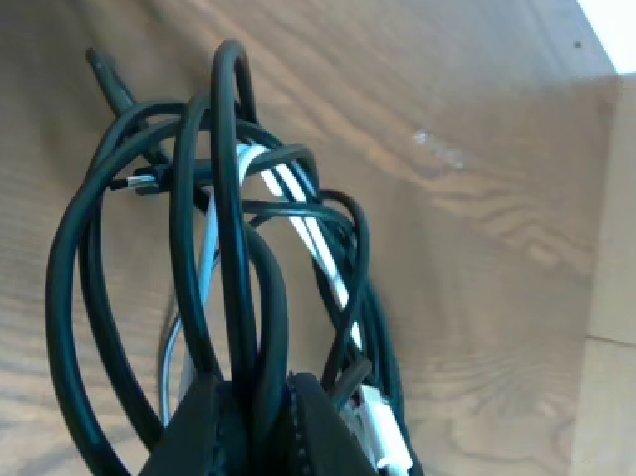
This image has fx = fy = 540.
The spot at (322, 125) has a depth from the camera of 35 cm.
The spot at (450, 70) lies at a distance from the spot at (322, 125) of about 18 cm.
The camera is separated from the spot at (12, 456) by 22 cm.
